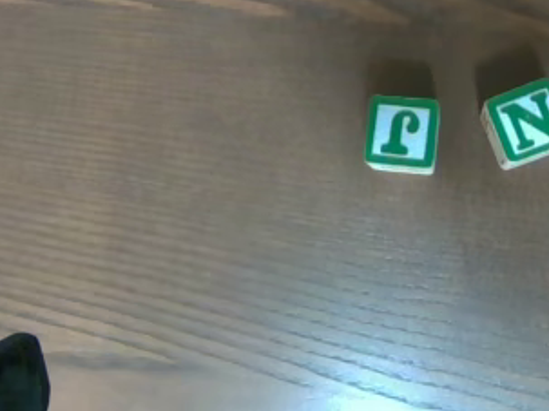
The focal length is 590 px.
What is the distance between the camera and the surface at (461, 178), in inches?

Around 10.6 inches.

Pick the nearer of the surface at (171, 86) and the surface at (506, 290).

the surface at (506, 290)

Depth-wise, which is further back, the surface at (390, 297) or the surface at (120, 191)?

I think the surface at (120, 191).

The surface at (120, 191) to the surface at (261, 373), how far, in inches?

About 4.7 inches apart.

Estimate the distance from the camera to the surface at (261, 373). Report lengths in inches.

I'd say 11.5 inches.

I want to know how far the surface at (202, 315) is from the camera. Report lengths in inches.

11.9 inches, roughly.

